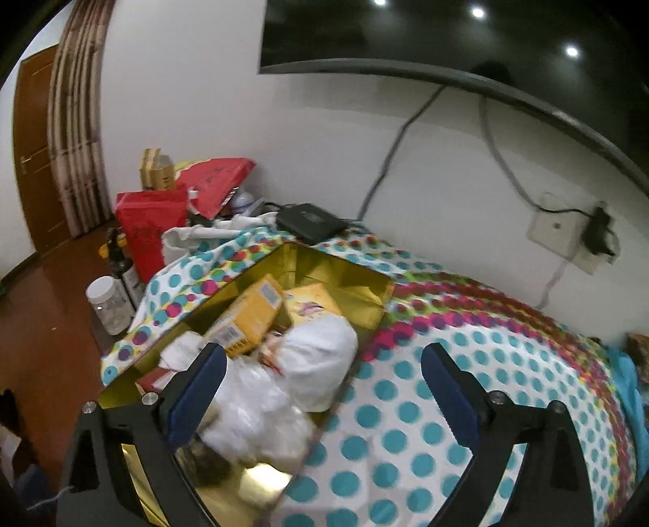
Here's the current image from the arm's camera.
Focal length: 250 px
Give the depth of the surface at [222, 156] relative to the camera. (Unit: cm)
60.2 cm.
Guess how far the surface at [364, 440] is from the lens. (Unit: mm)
183 mm.
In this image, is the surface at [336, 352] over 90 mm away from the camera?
Yes.
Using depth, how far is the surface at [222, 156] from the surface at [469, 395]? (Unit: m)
0.731 m.
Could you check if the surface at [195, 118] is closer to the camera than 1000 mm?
Yes.
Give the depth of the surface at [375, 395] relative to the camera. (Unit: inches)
8.7 in.
